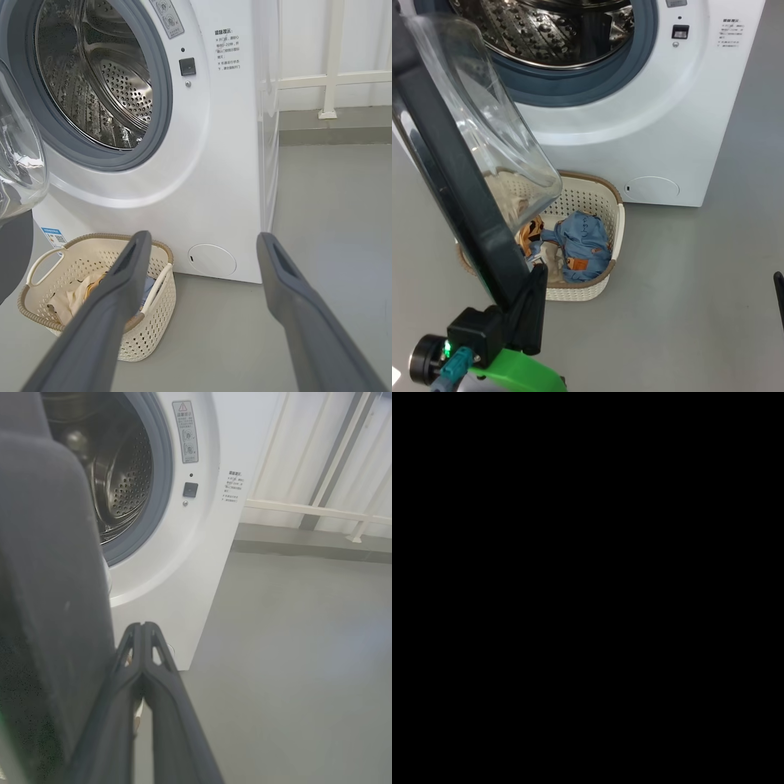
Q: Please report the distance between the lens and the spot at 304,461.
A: 138.9 centimetres
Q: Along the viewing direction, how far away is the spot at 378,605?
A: 125.5 centimetres
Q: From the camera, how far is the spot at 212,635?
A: 84.6 centimetres
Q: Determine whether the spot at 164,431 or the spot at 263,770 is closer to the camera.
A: The spot at 164,431
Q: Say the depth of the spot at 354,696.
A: 78.1 centimetres
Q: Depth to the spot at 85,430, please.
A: 55.6 centimetres
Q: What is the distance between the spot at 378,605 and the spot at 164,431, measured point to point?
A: 123.9 centimetres
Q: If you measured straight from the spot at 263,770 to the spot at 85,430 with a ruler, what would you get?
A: 80.7 centimetres
